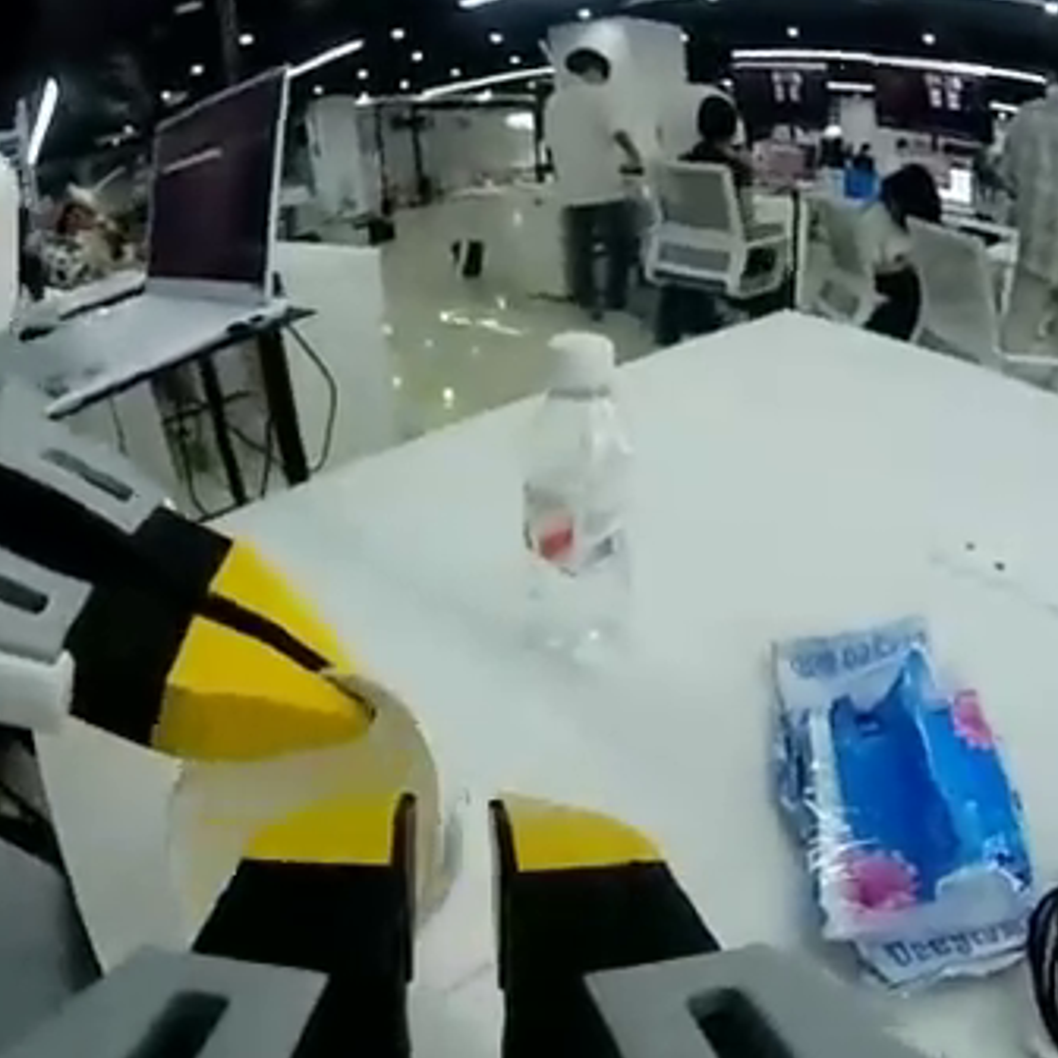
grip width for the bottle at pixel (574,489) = 51 mm
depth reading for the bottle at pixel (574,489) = 322 mm
